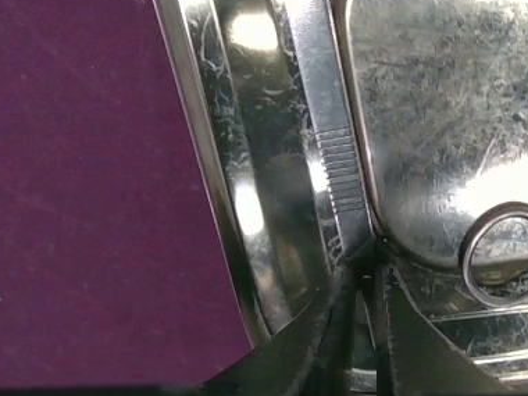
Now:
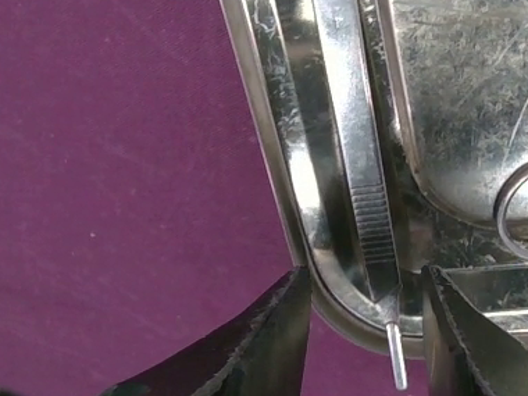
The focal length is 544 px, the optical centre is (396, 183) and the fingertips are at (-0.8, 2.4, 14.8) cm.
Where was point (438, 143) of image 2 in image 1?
[398, 188]
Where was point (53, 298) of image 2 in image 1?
out of view
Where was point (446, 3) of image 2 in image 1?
[408, 43]
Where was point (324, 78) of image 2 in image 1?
[277, 120]
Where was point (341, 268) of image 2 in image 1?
[286, 303]
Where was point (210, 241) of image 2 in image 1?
[143, 301]
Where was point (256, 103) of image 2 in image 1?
[201, 146]
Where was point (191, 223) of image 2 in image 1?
[120, 281]
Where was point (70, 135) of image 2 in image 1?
out of view
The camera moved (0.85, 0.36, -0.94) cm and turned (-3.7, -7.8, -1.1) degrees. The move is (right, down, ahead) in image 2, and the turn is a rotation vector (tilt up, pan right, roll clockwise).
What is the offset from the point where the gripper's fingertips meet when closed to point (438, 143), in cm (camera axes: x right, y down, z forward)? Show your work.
In image 1: (398, 188)
Lens distortion: small
Corrected for the turn = (398, 188) rotated by (3.7, 7.8, 1.1) degrees = (473, 153)
Shift in x = 473 - 438 = 35 px
Pixels from centre = 473 - 396 = 77 px
Depth = (focal length × move right - pixels from centre × move ahead) / shift = (544 × 0.85 - 77 × (-0.94)) / 35 = (462.4 - (-72.38)) / 35 = 534.78 / 35 = 15.3 cm
Right of the camera = (x - centre x) × depth / focal length = (438 - 396) × 15.3 / 544 = 1.2 cm
Down from the camera = (y - centre y) × depth / focal length = (143 - 183) × 15.3 / 544 = -1.1 cm
Offset = (right, down, depth) - fingertips = (1.2, -1.1, 15.3) - (-0.8, 2.4, 14.8) = (2.0, -3.5, 0.5) cm
Between the fingers? no
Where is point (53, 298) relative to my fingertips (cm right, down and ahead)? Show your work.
In image 1: out of view, so can't triangulate
Estimated depth ≈ 19.4 cm
Right of the camera ≈ -12.4 cm
Down from the camera ≈ 4.1 cm
Offset = (right, down, depth) - fingertips = (-12.4, 4.1, 19.4) - (-0.8, 2.4, 14.8) = (-11.6, 1.7, 4.6) cm
Between the fingers? no
